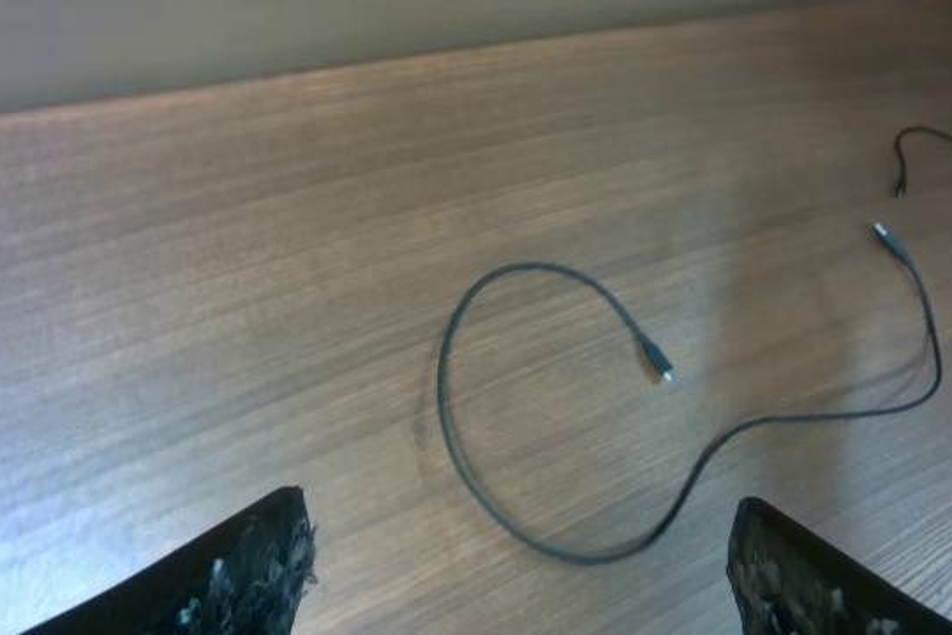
**Question:** Measure the gap from the fingertips to the small plug at (654, 353).
**Answer:** The gap is 14.1 inches.

